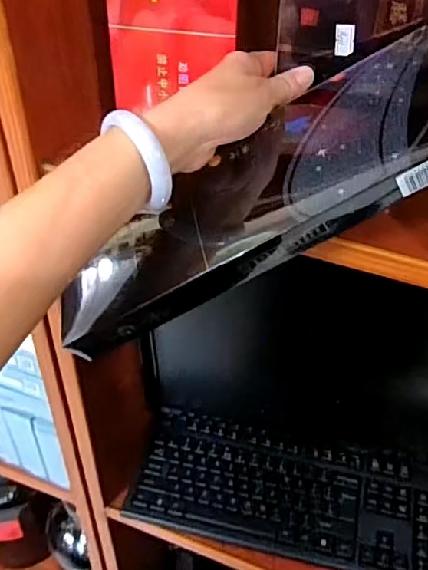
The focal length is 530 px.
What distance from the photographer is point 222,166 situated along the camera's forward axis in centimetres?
34.5

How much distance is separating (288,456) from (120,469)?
21.6 centimetres

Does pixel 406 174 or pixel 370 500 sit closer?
pixel 406 174

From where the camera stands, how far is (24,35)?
1.158 ft

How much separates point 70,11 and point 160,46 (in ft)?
0.267

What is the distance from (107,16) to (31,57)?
6.1 centimetres

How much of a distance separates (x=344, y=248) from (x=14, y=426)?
52.3 centimetres

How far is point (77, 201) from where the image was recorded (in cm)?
28.2

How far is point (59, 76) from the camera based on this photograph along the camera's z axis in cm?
40.0

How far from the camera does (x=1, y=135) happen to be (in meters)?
0.397

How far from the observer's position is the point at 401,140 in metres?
0.276

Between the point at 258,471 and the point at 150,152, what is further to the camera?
the point at 258,471

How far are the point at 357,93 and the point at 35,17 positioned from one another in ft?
0.745

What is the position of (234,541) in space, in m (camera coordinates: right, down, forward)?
(0.030, 0.304, 0.716)

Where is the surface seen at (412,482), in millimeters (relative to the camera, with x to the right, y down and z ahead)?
(257, 249, 712)

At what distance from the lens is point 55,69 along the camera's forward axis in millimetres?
394

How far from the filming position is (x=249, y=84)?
320mm

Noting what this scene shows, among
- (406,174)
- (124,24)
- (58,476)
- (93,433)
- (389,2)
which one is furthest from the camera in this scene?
(58,476)

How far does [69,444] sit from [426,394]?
1.521ft

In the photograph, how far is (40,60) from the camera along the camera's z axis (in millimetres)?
376

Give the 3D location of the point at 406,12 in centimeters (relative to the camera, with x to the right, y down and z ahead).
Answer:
(12.1, -17.2, 30.3)

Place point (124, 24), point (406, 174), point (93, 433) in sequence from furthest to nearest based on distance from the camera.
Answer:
point (93, 433), point (124, 24), point (406, 174)
